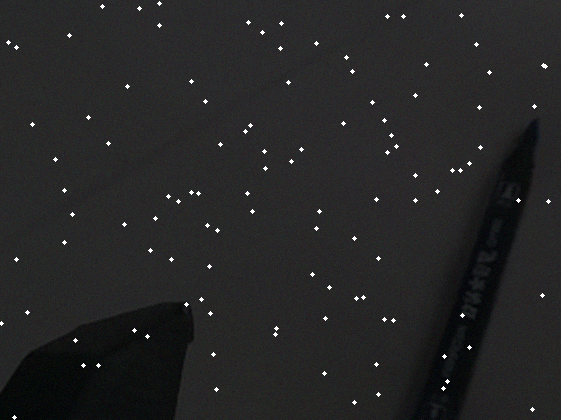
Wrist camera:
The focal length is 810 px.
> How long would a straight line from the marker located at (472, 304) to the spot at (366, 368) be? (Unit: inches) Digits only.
1.2
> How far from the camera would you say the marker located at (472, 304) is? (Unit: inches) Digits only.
7.6
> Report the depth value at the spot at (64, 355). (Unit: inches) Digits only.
3.1
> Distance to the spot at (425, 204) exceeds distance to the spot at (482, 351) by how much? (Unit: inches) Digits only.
1.3
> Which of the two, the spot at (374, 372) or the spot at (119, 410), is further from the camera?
spot at (374, 372)
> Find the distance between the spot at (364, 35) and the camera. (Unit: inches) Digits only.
10.7
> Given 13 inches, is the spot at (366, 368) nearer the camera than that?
yes
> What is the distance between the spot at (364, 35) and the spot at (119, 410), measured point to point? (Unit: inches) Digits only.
8.4
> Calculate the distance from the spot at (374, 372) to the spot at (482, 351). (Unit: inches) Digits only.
1.0
